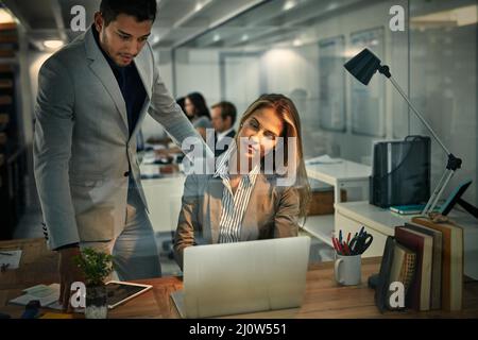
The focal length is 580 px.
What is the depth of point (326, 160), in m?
2.627
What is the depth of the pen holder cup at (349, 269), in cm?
172.8
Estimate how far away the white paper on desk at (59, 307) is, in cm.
156.6
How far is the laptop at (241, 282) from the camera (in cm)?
153.3
